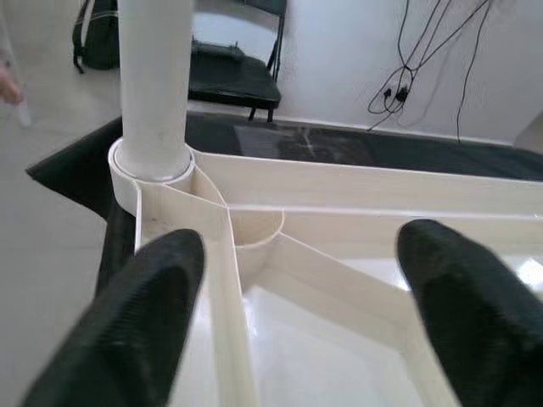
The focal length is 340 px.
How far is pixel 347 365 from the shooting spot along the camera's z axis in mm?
176

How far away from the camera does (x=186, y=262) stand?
3.37 inches

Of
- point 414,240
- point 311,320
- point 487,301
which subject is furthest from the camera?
point 311,320

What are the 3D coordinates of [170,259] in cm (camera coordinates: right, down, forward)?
(-2.3, 1.4, 7.8)

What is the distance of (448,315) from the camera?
75mm

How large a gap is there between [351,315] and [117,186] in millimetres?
162

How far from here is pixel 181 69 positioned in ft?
0.629

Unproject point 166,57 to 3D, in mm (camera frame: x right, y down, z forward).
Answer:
(-55, -76, 182)

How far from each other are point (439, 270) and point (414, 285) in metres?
0.013

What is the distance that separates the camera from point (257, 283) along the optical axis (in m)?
0.200

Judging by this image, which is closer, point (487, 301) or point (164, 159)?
point (487, 301)

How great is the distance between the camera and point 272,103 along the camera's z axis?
3.234 ft

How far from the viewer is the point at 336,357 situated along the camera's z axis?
179mm

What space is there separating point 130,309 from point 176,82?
0.521ft

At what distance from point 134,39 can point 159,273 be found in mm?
148

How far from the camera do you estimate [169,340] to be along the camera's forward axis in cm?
7.5

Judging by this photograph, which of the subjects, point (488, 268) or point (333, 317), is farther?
point (333, 317)

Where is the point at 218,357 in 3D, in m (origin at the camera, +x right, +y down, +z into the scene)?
(-0.023, 0.071, 0.153)

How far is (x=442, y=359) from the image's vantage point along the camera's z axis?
0.078 metres

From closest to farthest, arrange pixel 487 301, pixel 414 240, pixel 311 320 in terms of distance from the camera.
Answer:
pixel 487 301, pixel 414 240, pixel 311 320

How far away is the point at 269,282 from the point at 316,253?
3.4 cm

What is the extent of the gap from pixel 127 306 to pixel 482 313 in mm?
67

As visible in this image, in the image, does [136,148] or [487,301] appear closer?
[487,301]
